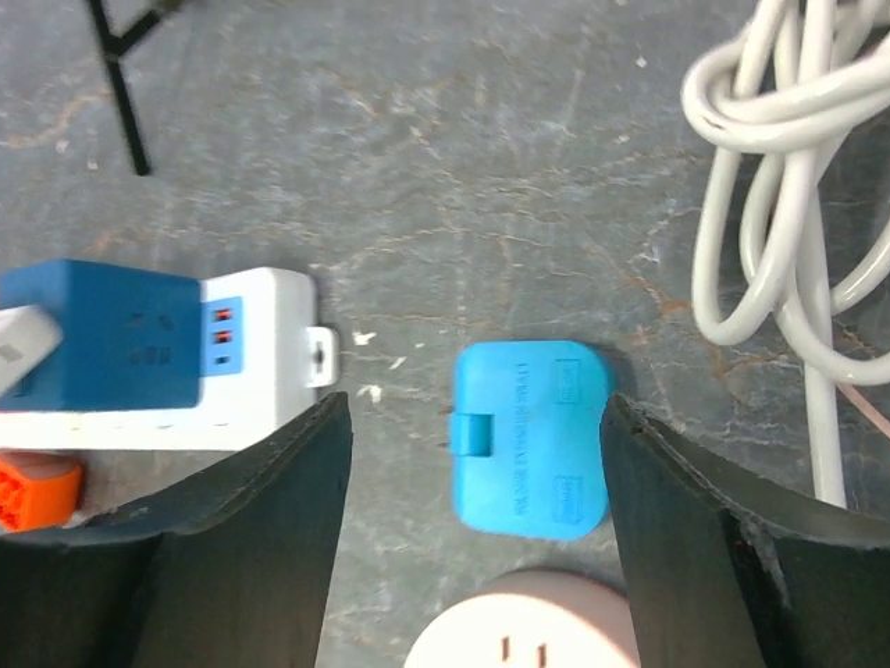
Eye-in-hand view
Operator: If I put my fingers on the right side of the white plug at [548, 619], from the camera's view, are they between the white plug at [548, 619] and the blue cube plug at [123, 365]? Answer in JSON.
Robot: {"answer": "no"}
Operator: Which would a vertical shutter slit moving right-to-left across the frame expose first, the white power strip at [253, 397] or the white plug at [548, 619]? Answer in JSON.
Robot: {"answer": "the white plug"}
Operator: Looking at this photo's reflection in a mirror, which side of the picture is the white power strip on, right or left? Answer in JSON.
Robot: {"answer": "right"}
Operator: Suppose a haze effect is added that grows stronger toward the top of the picture; which of the white plug at [548, 619] or the white power strip looks hazier? Answer in JSON.
Robot: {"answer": "the white power strip"}
Operator: With y growing downward, would a filter keeping objects whose y is greater than the y of the white power strip keep the white plug at [548, 619]? Answer in JSON.
Robot: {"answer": "yes"}
